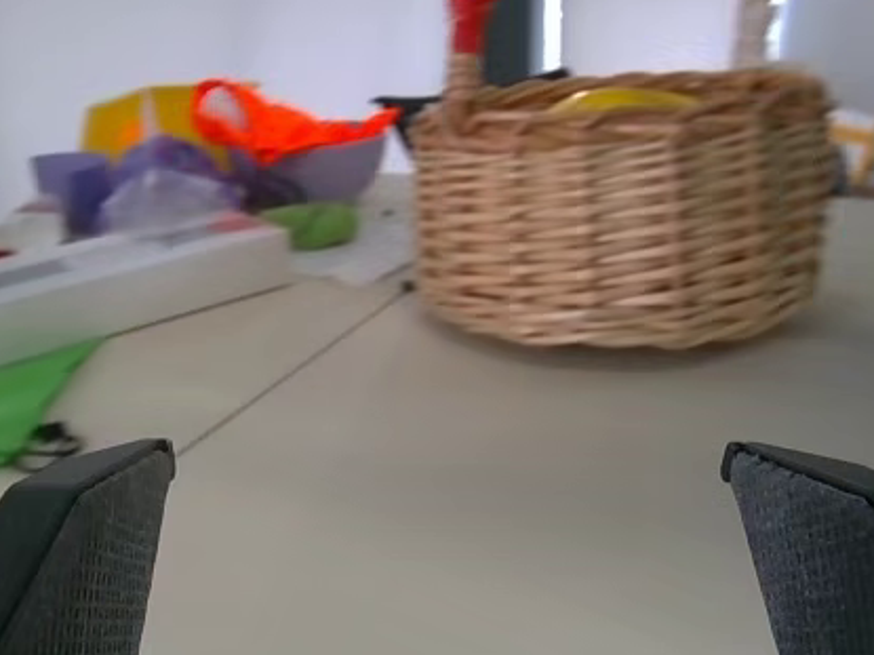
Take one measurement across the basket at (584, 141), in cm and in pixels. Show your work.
Actual span ≈ 18.3 cm
Edge pixels: (429, 107), (830, 196)
Apparent span = sqrt((830 - 429)^2 + (196 - 107)^2) = 411 px
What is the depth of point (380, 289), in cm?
49.6
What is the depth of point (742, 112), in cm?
32.5
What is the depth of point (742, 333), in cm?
36.3
